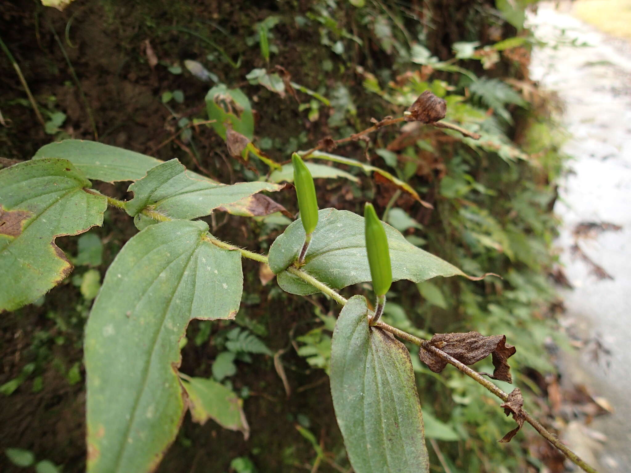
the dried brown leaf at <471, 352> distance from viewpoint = 14.2 cm.
